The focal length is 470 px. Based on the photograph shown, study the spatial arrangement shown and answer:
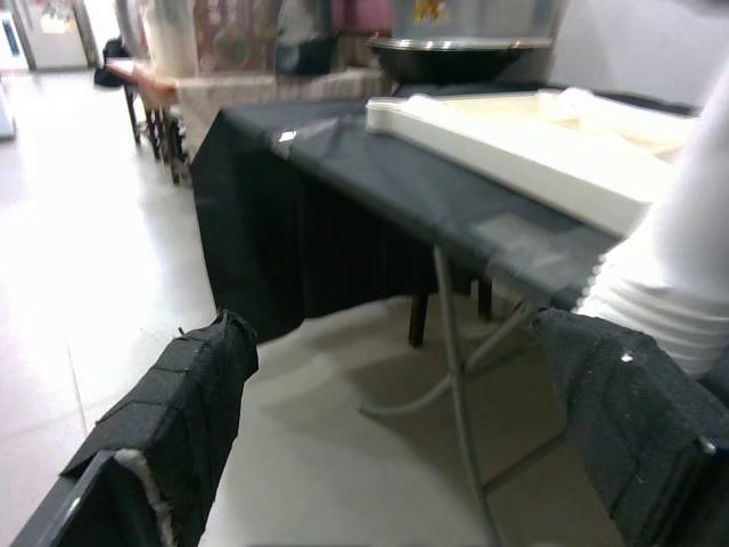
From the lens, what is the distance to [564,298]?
29.5 cm

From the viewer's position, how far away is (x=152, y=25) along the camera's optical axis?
1043 mm

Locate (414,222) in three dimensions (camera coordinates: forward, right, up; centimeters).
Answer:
(39.9, 3.9, 4.4)

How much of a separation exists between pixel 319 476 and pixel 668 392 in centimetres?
93.2

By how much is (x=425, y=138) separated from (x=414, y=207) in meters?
0.188

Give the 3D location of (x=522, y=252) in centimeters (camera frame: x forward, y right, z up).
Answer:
(34.9, 11.6, 1.6)

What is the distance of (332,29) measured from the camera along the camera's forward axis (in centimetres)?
119.2

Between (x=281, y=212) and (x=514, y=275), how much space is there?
64.3 cm

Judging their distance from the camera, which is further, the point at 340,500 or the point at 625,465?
the point at 340,500

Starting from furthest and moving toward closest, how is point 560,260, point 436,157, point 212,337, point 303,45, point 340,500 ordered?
point 303,45
point 340,500
point 436,157
point 560,260
point 212,337

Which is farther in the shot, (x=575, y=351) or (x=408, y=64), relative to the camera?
(x=408, y=64)

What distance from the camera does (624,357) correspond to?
7.6 cm

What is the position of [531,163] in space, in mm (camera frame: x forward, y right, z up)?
(441, 156, 106)

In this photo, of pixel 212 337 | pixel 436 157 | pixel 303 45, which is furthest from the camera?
pixel 303 45

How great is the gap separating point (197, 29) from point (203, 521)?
1147 mm

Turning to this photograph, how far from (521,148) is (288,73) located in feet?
2.680

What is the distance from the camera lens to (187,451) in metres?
0.072

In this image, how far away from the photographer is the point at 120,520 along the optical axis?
61mm

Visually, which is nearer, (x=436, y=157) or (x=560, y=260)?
(x=560, y=260)

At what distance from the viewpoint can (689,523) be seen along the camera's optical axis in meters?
0.064

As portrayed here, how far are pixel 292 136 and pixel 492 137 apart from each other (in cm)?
27.0

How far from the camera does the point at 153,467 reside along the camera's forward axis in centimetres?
6.3

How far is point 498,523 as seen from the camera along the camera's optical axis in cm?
82.5
